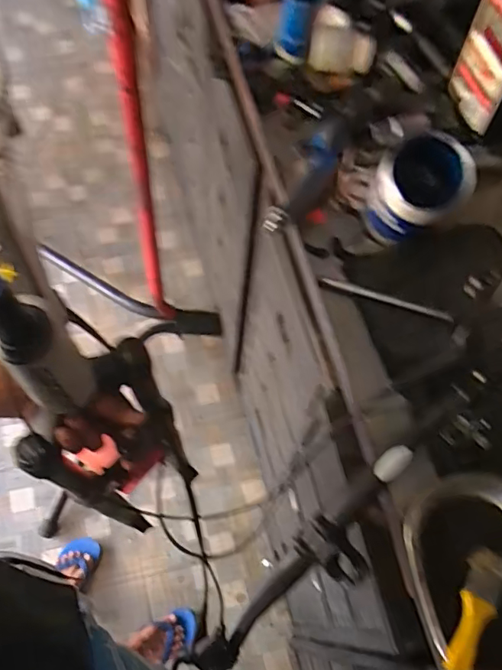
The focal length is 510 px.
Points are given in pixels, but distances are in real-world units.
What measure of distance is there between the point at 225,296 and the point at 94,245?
1.639 ft

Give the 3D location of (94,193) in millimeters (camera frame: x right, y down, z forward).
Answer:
(-548, -441, 1885)

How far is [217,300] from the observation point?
1.63 metres

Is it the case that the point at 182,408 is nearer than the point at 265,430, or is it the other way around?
the point at 265,430

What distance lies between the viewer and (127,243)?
1756mm

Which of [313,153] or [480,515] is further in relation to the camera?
[313,153]

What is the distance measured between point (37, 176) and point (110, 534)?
4.074ft

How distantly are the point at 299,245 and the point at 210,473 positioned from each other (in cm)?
88.0

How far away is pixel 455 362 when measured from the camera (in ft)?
1.75

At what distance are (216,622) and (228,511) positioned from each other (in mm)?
775

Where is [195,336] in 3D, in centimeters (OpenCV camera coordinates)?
(-17.8, 3.1, 160.0)

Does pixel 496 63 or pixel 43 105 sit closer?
pixel 496 63

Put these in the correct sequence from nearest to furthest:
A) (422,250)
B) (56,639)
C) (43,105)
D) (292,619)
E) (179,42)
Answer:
(56,639), (422,250), (292,619), (179,42), (43,105)

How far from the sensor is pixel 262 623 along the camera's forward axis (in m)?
1.16

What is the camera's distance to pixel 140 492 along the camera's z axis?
4.377 feet

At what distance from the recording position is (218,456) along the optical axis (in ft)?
4.69

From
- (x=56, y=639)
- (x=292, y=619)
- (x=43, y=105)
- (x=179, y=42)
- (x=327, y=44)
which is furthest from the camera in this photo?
(x=43, y=105)

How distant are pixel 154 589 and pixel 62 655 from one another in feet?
3.23

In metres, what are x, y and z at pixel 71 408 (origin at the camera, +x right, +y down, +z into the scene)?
(-0.165, 0.071, 0.451)

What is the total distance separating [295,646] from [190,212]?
1.29 metres

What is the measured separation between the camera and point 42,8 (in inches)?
87.24

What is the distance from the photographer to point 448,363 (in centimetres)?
53.4

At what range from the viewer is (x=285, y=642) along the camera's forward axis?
3.785 ft
